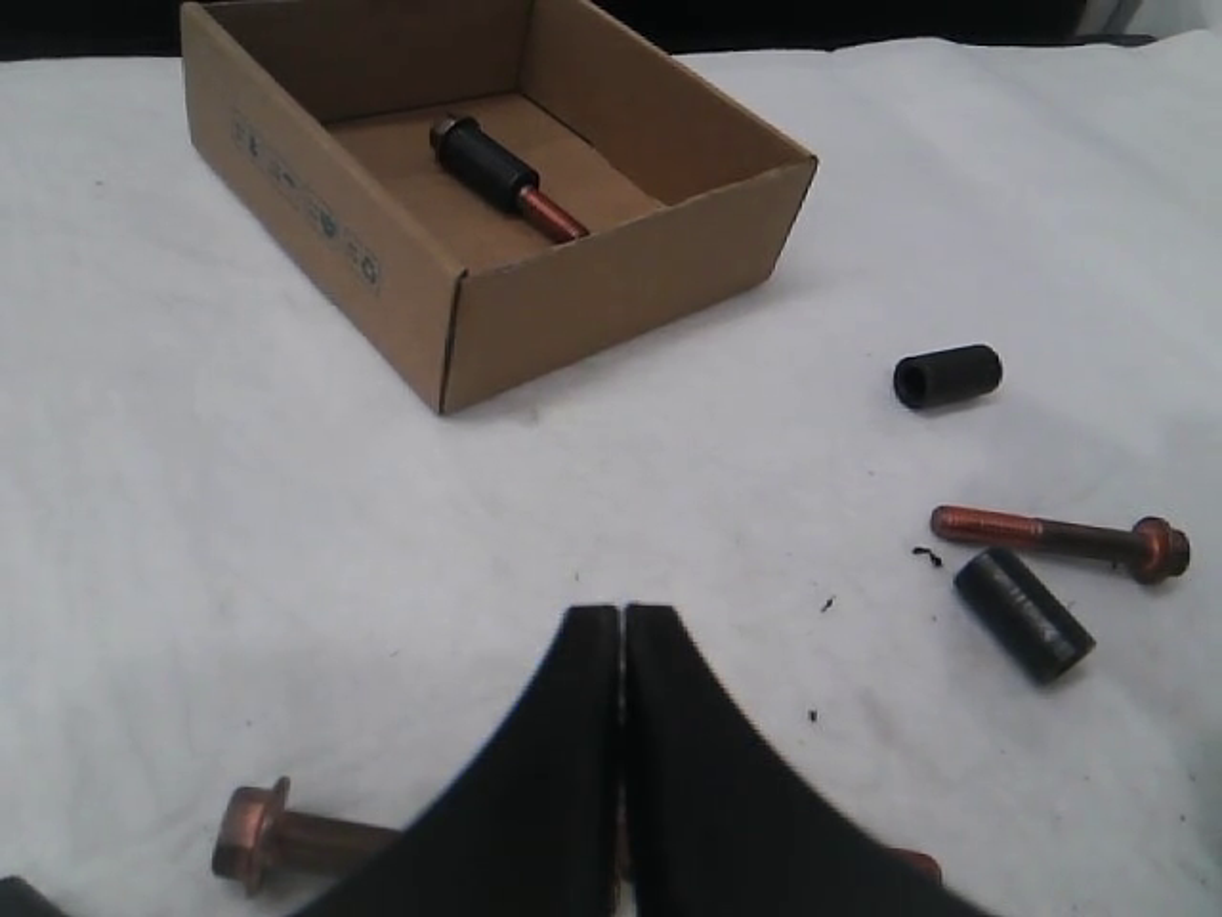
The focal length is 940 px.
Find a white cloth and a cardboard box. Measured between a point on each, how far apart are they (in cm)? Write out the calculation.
White cloth: at (273, 572), depth ≈ 21.5 cm
Cardboard box: at (621, 134), depth ≈ 37.1 cm
Offset across the image ≈ 16.7 cm
Depth offset = 37.1 − 21.5 = 15.6 cm
Straight-line distance = √(offset across the image² + depth offset²) = √(16.7² + 15.6²) = 22.9 cm
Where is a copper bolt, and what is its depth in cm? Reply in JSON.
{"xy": [264, 835], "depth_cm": 16.3}
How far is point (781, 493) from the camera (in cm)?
27.2
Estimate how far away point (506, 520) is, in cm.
24.2
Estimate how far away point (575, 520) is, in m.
0.247
